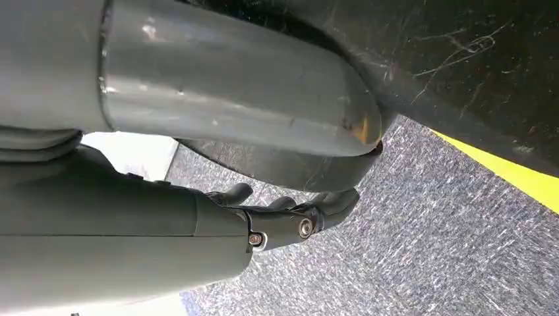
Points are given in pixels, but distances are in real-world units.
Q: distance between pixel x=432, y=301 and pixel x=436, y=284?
approximately 2.2 centimeters
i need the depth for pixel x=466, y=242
approximately 30.8 centimeters
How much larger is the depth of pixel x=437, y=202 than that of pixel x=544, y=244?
approximately 6.0 centimeters
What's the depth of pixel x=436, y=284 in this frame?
approximately 32.9 centimeters
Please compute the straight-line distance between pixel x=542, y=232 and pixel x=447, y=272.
approximately 9.8 centimeters
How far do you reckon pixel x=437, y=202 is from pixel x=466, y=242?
approximately 5.0 centimeters
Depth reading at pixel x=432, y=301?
approximately 33.2 centimeters
